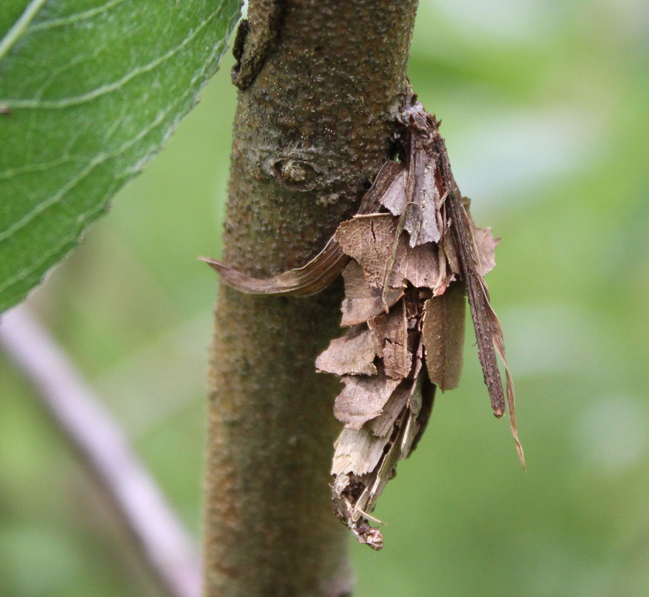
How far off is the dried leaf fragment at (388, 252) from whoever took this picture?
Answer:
8.6cm
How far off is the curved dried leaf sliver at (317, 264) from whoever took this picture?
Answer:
8.8cm
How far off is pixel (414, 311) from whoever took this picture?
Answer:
8.7cm
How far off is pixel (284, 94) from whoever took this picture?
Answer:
8.3cm
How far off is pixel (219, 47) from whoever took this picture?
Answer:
8.7cm
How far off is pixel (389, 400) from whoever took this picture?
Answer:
8.6cm
